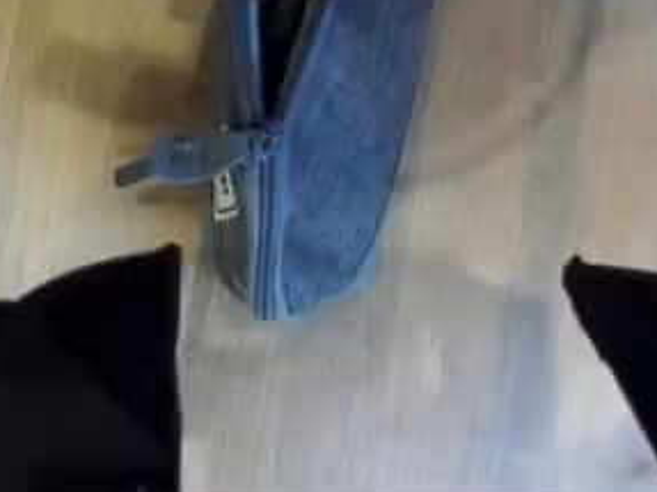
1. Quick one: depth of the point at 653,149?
39.5 centimetres.
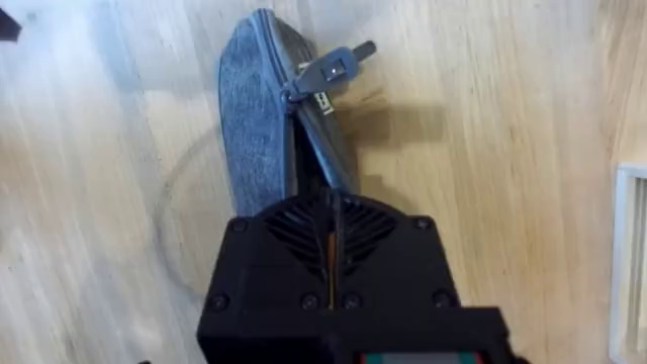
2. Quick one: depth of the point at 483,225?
31.9 centimetres.
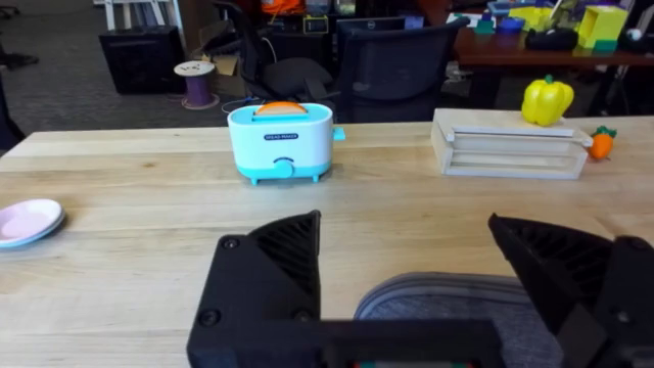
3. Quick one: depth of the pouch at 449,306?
24.6 centimetres.
